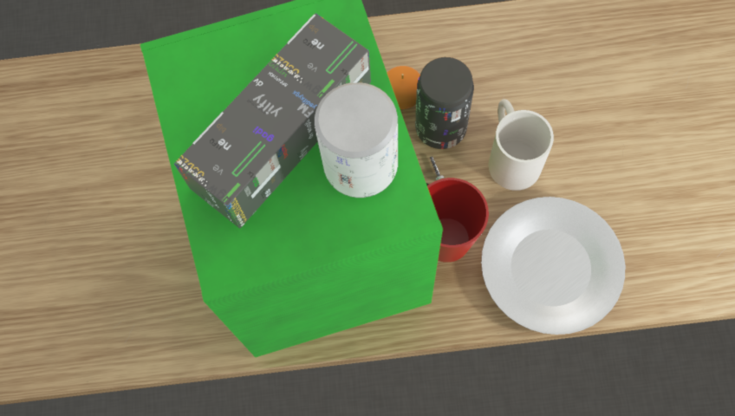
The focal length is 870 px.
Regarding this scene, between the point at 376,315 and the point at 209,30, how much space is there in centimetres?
42.1

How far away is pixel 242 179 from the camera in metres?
0.805

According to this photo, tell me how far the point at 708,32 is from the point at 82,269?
0.952 m

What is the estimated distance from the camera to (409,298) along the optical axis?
1.091 m

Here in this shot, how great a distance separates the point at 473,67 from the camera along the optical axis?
1.269 metres

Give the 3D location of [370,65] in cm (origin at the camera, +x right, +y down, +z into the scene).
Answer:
(0.3, -15.0, 91.6)

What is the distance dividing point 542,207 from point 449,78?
22.2 centimetres

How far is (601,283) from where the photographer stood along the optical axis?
114.6cm

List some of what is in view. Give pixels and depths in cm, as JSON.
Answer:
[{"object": "box", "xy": [271, 121], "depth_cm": 82.4}, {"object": "can", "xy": [358, 139], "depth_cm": 76.9}, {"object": "cup", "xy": [458, 216], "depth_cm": 117.4}, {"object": "jar", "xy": [444, 102], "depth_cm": 109.4}]

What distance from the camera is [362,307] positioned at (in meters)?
1.058

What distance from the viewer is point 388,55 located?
4.200 feet

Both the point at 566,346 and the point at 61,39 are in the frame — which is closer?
the point at 566,346

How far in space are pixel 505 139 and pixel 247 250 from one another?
48.7cm

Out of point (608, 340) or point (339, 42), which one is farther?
point (608, 340)

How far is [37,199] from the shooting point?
122.3 cm

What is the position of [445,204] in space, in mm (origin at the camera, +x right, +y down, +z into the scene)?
(102, -4, 1152)

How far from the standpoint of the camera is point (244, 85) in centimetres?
91.3
